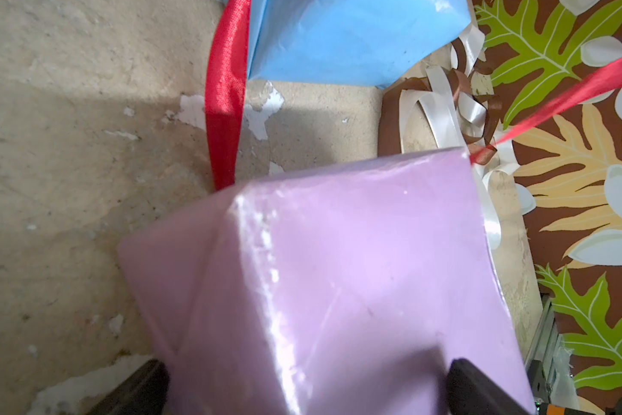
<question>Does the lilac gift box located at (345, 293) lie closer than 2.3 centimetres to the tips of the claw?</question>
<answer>No</answer>
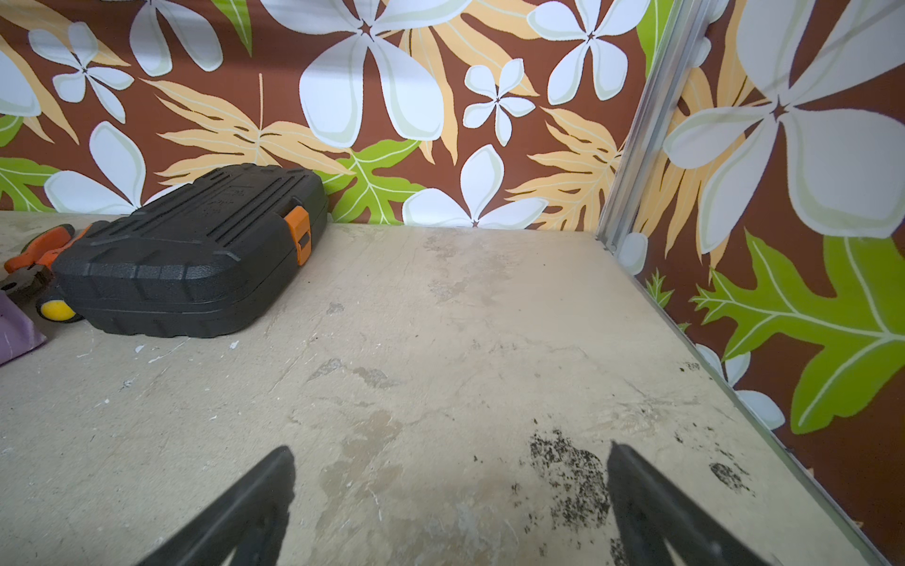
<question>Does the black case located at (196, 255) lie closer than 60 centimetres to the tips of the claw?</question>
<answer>Yes</answer>
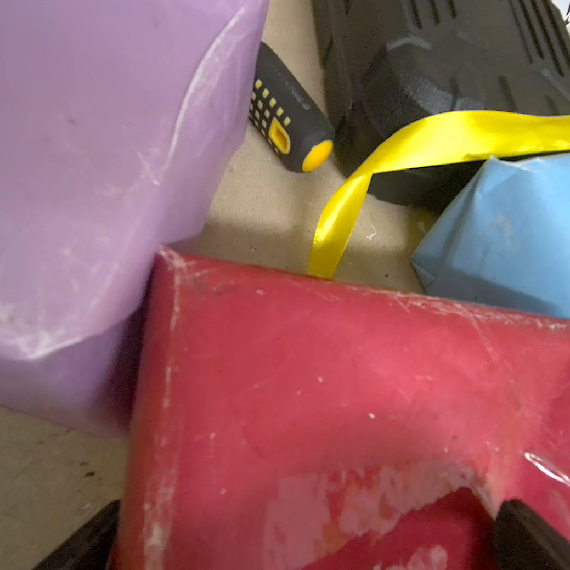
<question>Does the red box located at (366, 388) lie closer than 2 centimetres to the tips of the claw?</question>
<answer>No</answer>
